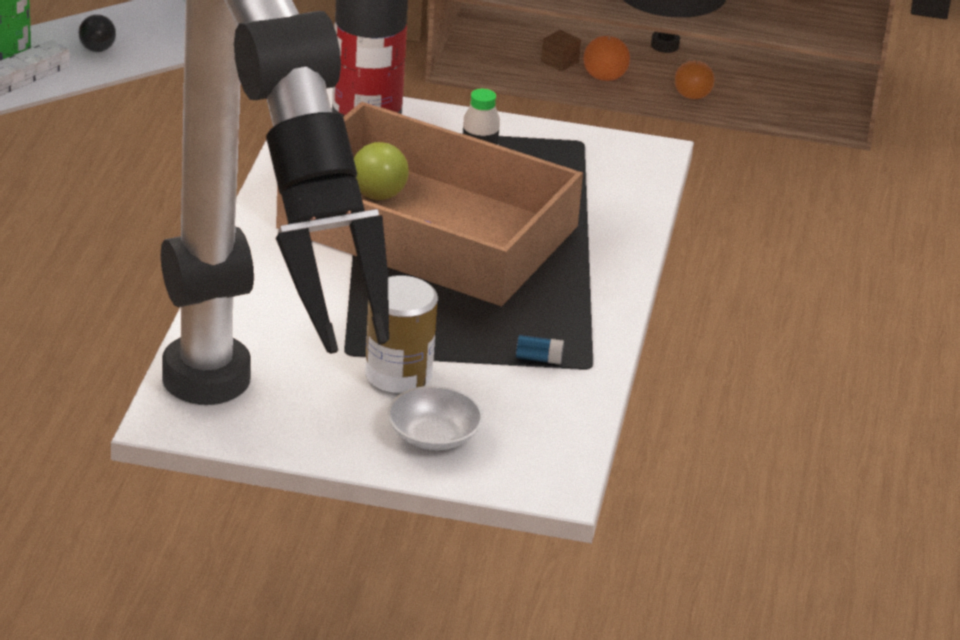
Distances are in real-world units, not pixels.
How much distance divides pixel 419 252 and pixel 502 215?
172mm

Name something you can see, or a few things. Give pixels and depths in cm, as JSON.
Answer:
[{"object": "can", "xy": [406, 338], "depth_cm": 296.4}, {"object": "battery", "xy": [539, 349], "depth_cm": 306.0}]

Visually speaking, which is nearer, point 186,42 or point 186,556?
point 186,42

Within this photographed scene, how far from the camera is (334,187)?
2539 mm

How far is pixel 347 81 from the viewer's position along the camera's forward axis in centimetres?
338.1

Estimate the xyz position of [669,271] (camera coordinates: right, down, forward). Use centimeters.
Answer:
(29.7, -7.6, 433.4)

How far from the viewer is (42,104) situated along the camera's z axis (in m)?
4.631

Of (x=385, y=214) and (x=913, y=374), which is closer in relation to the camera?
(x=385, y=214)

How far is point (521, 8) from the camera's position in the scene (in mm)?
4654

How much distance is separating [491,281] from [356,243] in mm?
613

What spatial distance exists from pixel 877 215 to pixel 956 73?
0.525 meters

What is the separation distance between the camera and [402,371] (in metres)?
2.989

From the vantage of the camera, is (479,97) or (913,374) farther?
(913,374)

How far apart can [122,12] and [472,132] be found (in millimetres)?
1695

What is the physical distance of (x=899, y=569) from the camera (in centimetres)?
376.7

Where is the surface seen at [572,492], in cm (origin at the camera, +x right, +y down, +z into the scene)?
(9.7, 18.0, 289.2)

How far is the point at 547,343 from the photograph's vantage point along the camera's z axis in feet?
10.045

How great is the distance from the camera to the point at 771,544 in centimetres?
379.4
